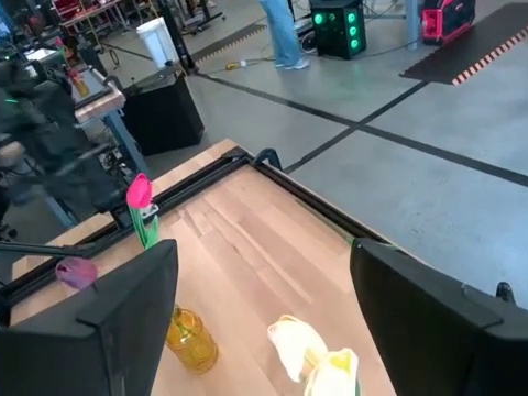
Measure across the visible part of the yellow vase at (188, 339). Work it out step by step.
Physical span: about 5.7 cm
Edge pixels: (174, 352), (204, 327)
Apparent span = sqrt((204 - 174)^2 + (352 - 327)^2) = 39 px
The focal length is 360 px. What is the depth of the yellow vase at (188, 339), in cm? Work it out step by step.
Distance from the camera = focal length * physical span / apparent span = 360 * 5.7 / 39 = 52.6 cm
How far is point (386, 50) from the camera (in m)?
3.32
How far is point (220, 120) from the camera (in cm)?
335.9
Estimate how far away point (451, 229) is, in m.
1.66
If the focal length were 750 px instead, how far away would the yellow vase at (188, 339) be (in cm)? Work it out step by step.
Distance from the camera = focal length * physical span / apparent span = 750 * 5.7 / 39 = 109.6 cm
